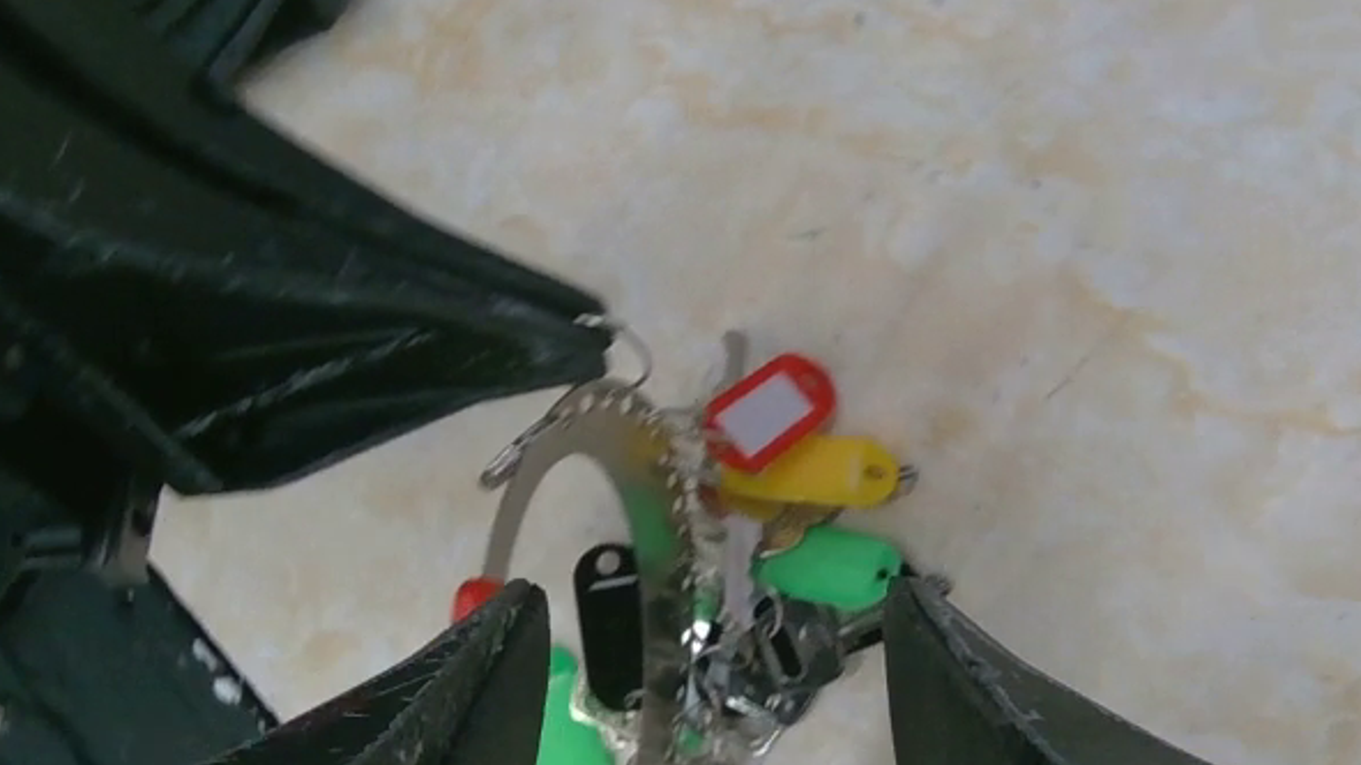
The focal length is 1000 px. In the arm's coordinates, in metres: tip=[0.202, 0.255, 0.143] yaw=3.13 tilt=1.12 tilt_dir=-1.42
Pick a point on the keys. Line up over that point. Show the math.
Keys: pixel (830, 565)
Going straight down, the gripper lands at: (878, 639)
Error right in the image ≈ -0.010 m
Error up in the image ≈ 0.019 m
Image right, in the arm's axes = (cos(yaw), sin(yaw)) = (cos(3.13), sin(3.13)) = (-1.000, 0.012)
Image up, in the arm's axes = (-sin(yaw), cos(yaw)) = (-0.012, -1.000)
Move = error right × image right + error up × image up = -0.010 × (-1.000, 0.012) + 0.019 × (-0.012, -1.000) = (0.010, -0.019) m
Target = tip + move = (0.202, 0.255) + (0.010, -0.019) = (0.212, 0.236) m
Length of the move = √(0.010² + (-0.019)²) = 0.021 m
Lined up already (within 0.02 m)? 0.021 ≥ 0.02, so no
